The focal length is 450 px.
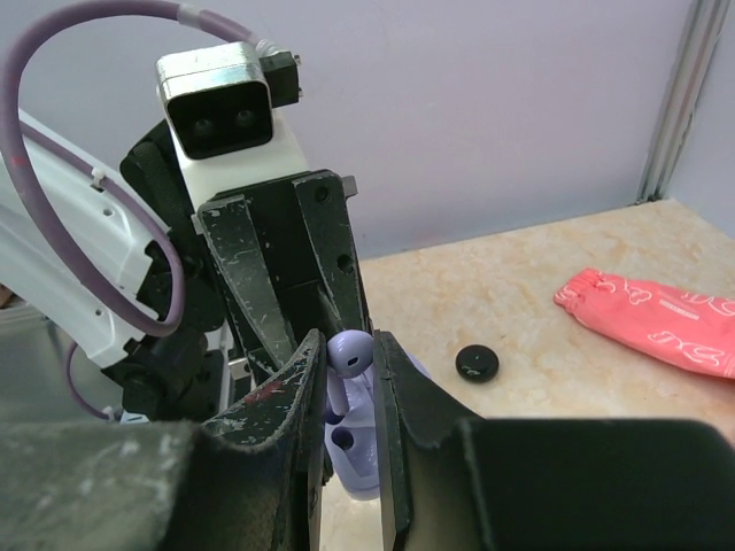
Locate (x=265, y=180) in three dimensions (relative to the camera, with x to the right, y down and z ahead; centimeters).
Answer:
(-4.8, -4.7, 21.4)

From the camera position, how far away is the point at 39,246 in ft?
1.148

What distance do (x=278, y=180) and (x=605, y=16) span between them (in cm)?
64.2

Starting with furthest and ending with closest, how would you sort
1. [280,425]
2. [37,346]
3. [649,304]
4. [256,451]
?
[37,346] → [649,304] → [280,425] → [256,451]

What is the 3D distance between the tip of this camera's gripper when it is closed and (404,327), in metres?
0.449

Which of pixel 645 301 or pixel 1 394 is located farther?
pixel 1 394

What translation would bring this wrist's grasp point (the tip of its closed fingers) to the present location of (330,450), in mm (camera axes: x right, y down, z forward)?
(-9, 37, 1)

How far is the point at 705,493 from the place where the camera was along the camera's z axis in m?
0.031

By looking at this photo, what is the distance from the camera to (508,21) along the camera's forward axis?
1.975 feet

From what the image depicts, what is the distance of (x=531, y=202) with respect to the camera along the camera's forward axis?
787 mm

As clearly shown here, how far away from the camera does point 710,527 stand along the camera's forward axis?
30mm

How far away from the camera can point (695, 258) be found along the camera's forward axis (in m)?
0.626

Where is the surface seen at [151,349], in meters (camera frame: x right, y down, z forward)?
(-0.198, 0.064, 0.409)

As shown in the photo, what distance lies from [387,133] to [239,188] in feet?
1.640

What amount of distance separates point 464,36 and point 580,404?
0.489m

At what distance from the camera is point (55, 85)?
55.4 centimetres

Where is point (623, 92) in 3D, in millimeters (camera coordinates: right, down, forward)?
(396, -290, 690)

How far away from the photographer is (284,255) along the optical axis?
21.4cm

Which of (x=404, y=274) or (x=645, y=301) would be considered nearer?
(x=645, y=301)

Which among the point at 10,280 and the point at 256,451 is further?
the point at 10,280

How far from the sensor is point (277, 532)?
5.7 cm

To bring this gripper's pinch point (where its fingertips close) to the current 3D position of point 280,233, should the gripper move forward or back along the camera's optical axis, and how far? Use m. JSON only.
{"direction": "forward", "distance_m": 0.062}

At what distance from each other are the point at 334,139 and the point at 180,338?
14.62 inches

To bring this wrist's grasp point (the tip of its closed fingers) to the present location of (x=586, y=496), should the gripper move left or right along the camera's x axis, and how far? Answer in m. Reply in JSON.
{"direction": "right", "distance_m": 0.019}

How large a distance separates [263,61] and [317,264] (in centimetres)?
9.1

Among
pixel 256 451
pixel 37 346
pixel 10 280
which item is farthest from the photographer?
pixel 37 346

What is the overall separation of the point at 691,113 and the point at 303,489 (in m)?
0.867
